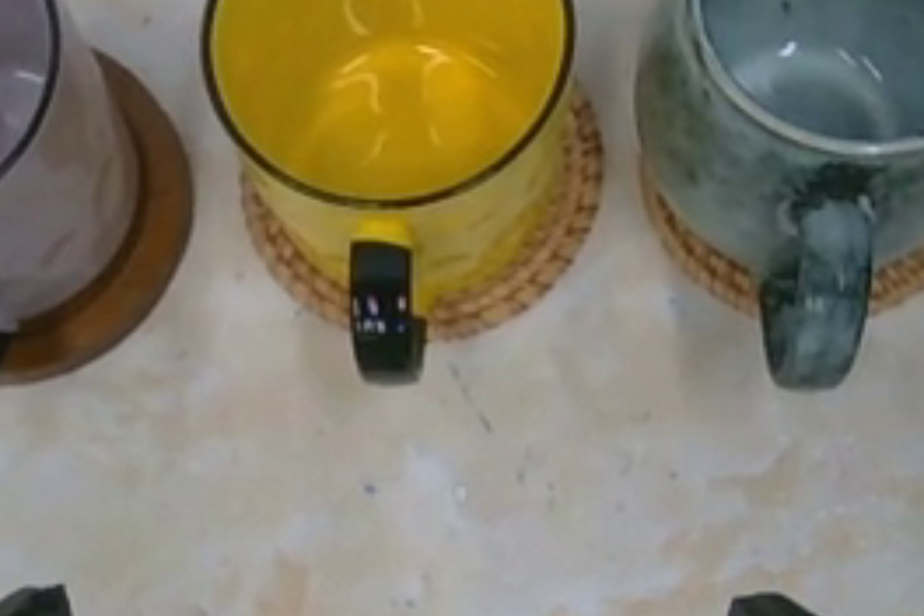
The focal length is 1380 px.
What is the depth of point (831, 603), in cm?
37.7
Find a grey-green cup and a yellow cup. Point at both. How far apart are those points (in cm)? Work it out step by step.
Grey-green cup: at (834, 61), depth: about 38.8 cm
Yellow cup: at (390, 12), depth: about 38.0 cm
Offset across the image: about 12.6 cm
Depth offset = 38.8 - 38.0 = 0.8 cm
Distance = sqrt(offset across the image^2 + depth offset^2) = sqrt(12.6^2 + 0.8^2) = 12.6 cm
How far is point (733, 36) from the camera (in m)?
0.385
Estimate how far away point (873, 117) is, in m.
0.383
